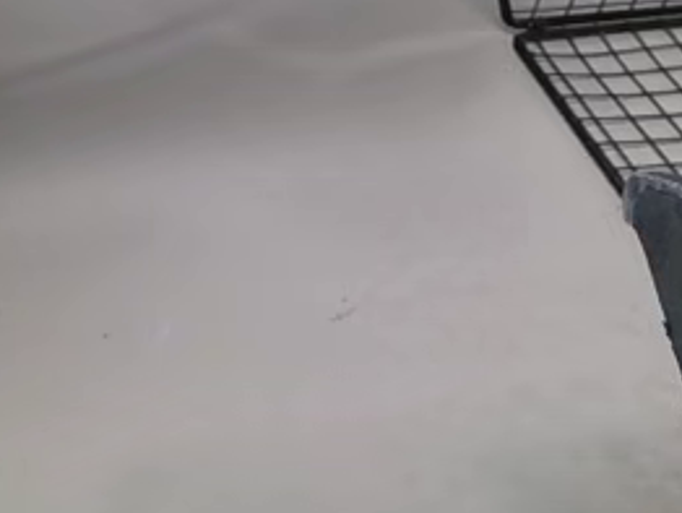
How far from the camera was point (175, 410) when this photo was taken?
22.7cm

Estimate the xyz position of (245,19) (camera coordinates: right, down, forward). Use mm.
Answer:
(-34, -84, 359)

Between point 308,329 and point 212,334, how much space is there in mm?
23

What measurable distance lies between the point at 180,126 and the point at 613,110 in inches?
5.28

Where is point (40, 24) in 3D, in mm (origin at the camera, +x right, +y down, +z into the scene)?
(-106, -82, 348)

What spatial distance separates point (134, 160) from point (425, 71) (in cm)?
10.4

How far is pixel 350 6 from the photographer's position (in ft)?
1.211

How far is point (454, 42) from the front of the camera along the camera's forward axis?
354mm

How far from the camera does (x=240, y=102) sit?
12.65 inches

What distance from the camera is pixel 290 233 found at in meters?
0.276

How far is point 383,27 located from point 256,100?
6.4 centimetres

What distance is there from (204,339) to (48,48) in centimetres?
14.7

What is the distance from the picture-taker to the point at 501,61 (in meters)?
0.347

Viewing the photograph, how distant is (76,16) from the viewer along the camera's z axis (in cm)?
35.4

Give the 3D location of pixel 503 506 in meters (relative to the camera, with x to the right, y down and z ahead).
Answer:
(0.032, 0.049, 0.216)

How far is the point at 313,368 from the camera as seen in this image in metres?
0.241

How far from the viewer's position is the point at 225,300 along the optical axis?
0.255 meters
